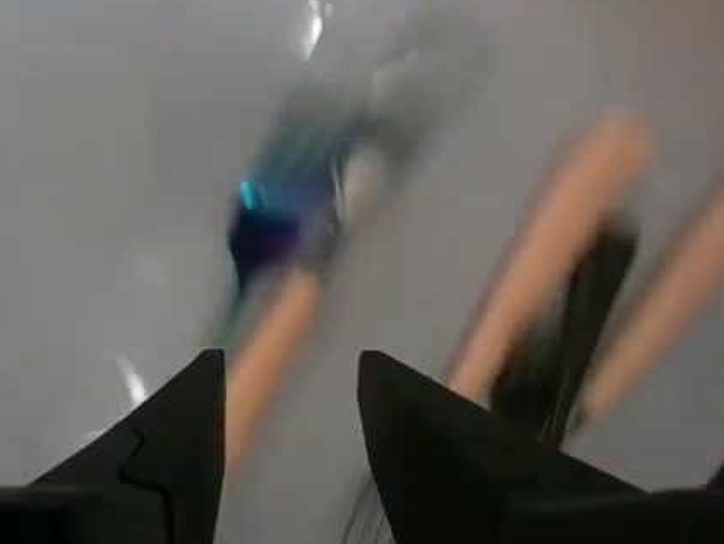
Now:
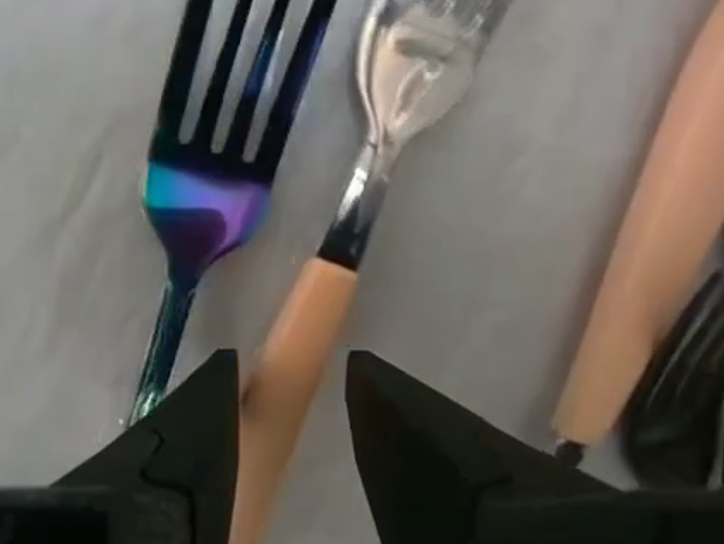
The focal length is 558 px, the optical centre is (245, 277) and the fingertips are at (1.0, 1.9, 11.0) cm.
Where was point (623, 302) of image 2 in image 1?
[492, 321]
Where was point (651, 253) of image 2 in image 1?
[516, 289]
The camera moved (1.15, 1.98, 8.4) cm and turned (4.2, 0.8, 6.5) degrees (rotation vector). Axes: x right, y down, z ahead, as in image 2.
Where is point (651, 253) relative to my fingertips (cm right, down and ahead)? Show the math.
In image 1: (516, 289)
Lens distortion: small
With the camera's turn undone = (516, 289) rotated by (-4.2, -0.8, -6.5) degrees = (509, 299)
Parallax in x = 509 − 651 = -142 px
Pixels from centre = 509 − 245 = 264 px
Depth = (focal length × move right − pixels from centre × move ahead) ÷ parallax = (558 × 1.15 − 264 × 8.4) ÷ (-142) = (641.7 − 2217.6) ÷ (-142) = -1575.9 ÷ (-142) = 11.1 cm
Right of the camera = (x − centre x) × depth ÷ focal length = (651 − 245) × 11.1 ÷ 558 = 8.1 cm
Down from the camera = (y − centre y) × depth ÷ focal length = (253 − 277) × 11.1 ÷ 558 = -0.5 cm
Offset = (right, down, depth) − fingertips = (8.1, -0.5, 11.1) − (1.0, 1.9, 11.0) = (7.1, -2.4, 0.1) cm
Is that point where the fingertips would close? no
